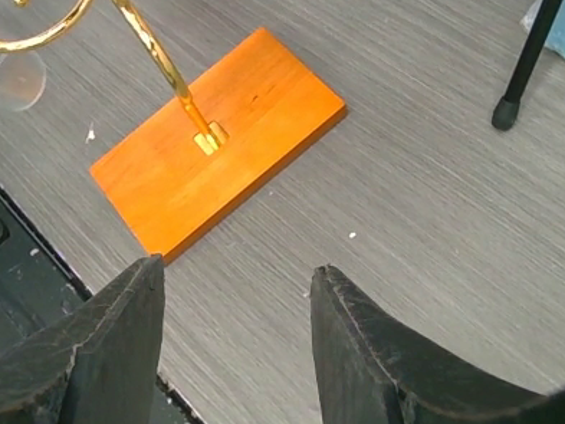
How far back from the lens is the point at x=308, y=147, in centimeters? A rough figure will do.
55 cm
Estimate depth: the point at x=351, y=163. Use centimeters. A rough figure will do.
54 cm
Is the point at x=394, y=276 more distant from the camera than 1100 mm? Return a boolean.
false
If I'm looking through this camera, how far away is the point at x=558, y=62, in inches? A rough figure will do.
21 in
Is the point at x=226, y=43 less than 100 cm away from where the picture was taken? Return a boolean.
true
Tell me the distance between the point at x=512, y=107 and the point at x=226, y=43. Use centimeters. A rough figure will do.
27 cm
